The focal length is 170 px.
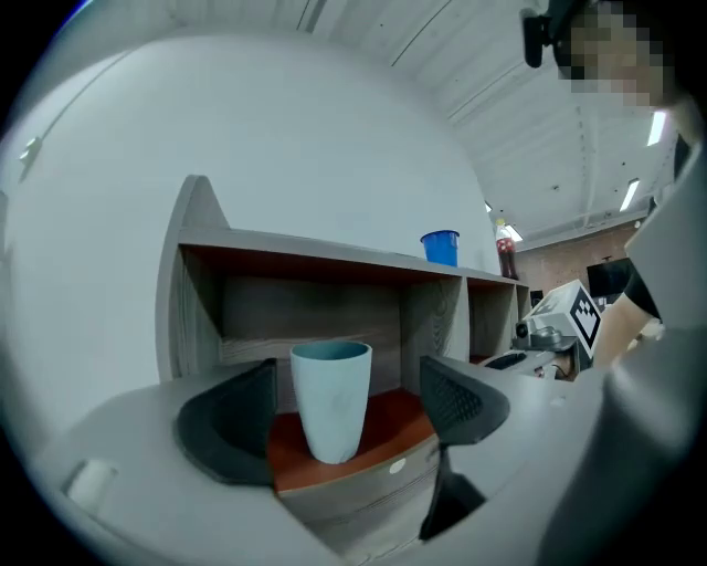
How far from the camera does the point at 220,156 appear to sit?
8.25 inches

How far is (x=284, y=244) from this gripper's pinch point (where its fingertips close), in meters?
0.098

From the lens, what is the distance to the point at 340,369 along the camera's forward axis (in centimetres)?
12.5

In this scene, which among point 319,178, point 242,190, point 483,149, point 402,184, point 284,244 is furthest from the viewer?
point 483,149

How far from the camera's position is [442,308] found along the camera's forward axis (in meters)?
0.233

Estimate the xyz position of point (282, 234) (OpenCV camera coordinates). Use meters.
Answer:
(-0.112, -0.072, 0.246)

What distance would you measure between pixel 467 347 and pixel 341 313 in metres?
0.194

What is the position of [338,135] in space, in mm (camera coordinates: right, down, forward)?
(-36, -352, 327)

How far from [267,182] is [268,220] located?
0.245 feet

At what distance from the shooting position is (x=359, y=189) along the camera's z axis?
1.070ft

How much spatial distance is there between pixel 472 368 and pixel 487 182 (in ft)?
9.999

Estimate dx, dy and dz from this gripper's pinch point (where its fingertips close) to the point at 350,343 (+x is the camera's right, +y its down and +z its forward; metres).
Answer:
(-0.011, 0.017, 0.069)

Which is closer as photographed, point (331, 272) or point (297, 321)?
point (331, 272)

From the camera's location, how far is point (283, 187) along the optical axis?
0.842 feet

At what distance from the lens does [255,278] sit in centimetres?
21.2

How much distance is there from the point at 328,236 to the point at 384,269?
15.3cm

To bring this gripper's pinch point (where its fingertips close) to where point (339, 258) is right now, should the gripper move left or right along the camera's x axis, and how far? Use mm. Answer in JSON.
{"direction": "left", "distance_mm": 19}

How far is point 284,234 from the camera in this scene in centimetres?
24.8

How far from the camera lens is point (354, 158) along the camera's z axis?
1.096 ft

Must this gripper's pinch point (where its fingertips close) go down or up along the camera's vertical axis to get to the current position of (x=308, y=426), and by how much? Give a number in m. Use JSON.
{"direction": "down", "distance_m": 0.087}

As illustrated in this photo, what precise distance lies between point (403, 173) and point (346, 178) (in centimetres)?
19.5

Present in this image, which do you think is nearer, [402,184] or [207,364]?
[207,364]

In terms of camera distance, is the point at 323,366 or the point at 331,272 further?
the point at 331,272

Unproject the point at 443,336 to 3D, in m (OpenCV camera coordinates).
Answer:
(0.135, 0.084, 0.226)

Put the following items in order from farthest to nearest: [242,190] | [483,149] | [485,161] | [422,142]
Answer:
[485,161], [483,149], [422,142], [242,190]

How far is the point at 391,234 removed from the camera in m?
0.344

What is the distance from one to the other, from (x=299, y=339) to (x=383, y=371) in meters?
0.165
